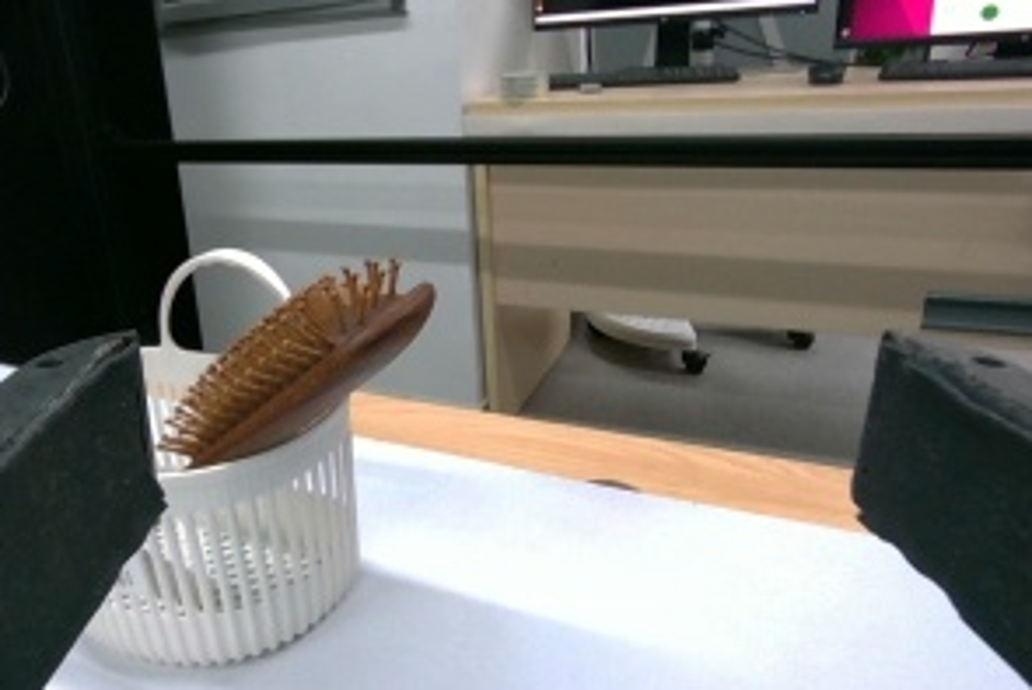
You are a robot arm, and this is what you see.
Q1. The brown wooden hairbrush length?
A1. Approximately 10.4 cm.

